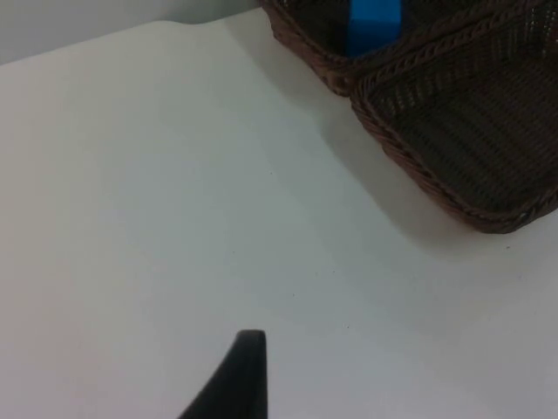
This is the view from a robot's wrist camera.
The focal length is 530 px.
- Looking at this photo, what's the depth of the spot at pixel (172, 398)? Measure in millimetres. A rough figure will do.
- 401 millimetres.
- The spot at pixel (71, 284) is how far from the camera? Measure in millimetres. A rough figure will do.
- Depth: 452 millimetres.
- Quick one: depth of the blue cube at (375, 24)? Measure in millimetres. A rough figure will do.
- Approximately 526 millimetres.
